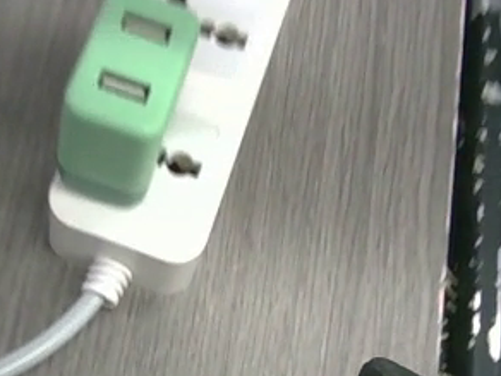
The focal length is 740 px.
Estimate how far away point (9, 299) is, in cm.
23.7
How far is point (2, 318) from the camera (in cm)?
23.5
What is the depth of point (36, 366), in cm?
23.2
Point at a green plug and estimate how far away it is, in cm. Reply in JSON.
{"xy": [131, 71], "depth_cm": 17.8}
